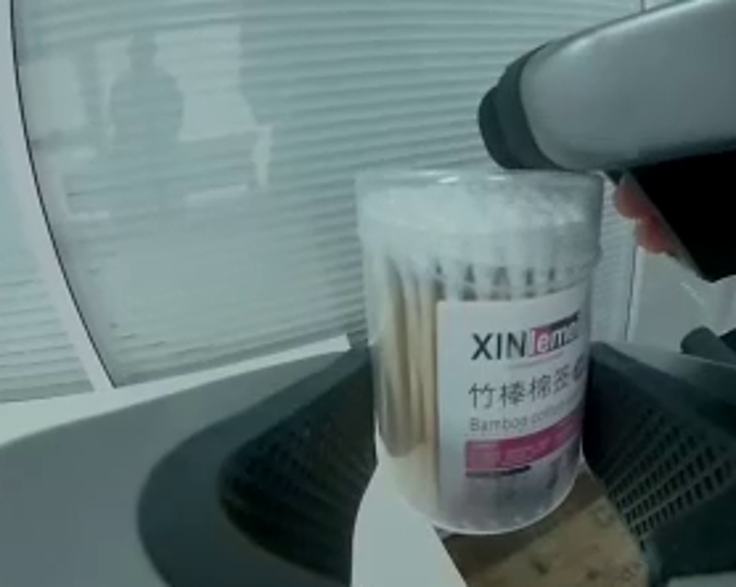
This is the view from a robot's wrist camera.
(1) Depth estimate for the spot at x=583, y=19, please. Give it in inches.
Solution: 20.1 inches
(2) whether the spot at x=612, y=257 is farther from the viewer than the spot at x=350, y=289
Yes or no?
Solution: yes
(3) The spot at x=99, y=194 is how far from the camera (inches)?
Solution: 20.4 inches
(4) Estimate, in the real 3D scene, the distance from the spot at x=99, y=194 to the spot at x=191, y=99. Give it in inches.
Solution: 7.3 inches
(5) Tell me the distance from the camera to the spot at x=472, y=85. Give it in inches.
Solution: 21.2 inches
(6) Find the distance between the spot at x=191, y=99 and the camera. Give it in inches.
Solution: 19.0 inches
